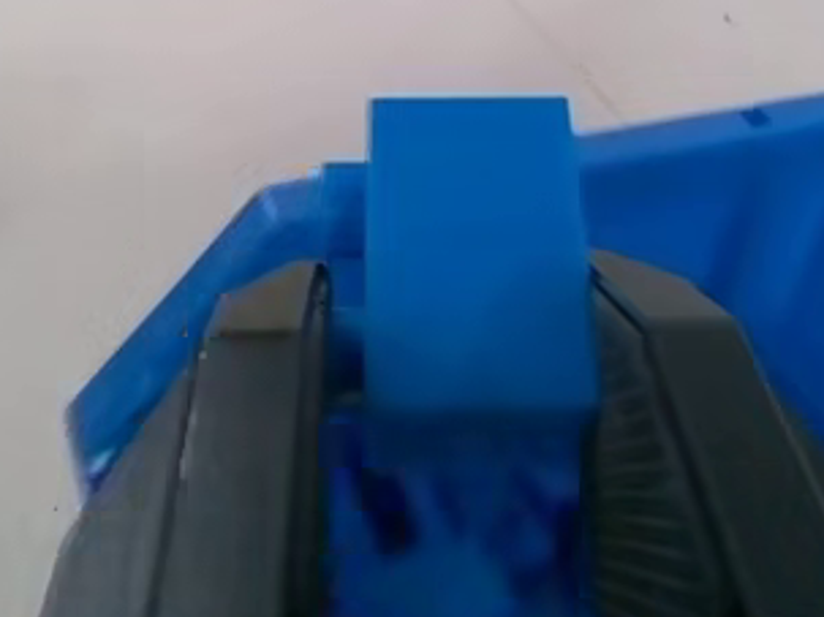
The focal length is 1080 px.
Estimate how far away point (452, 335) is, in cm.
8.6
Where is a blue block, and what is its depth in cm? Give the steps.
Location: (474, 256)
Edge pixels: (364, 259), (584, 256)
Span in pixels = √((584 − 364)² + (259 − 256)²) = 220 px
Actual span ≈ 1.8 cm
Distance from the camera = focal length × actual span ÷ span in pixels = 1080 × 1.8 ÷ 220 = 8.8 cm
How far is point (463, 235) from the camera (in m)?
0.091
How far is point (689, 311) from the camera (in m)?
0.079
